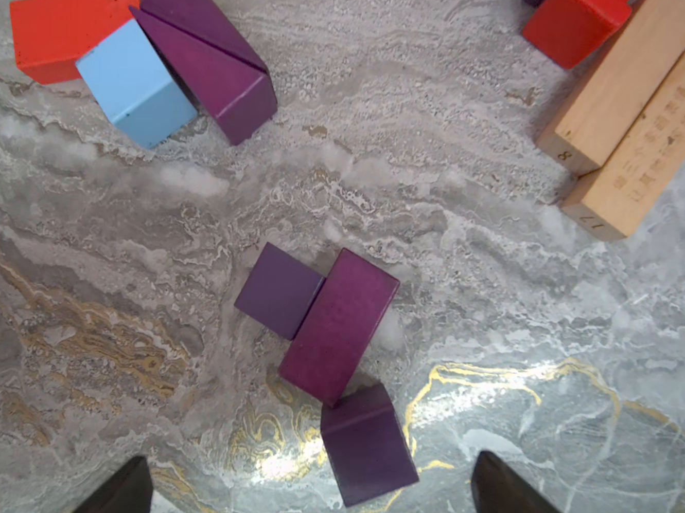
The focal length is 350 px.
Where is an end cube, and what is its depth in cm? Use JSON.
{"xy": [368, 446], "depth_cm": 13.3}
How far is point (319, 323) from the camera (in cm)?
14.9
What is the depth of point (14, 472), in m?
0.169
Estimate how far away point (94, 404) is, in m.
0.168
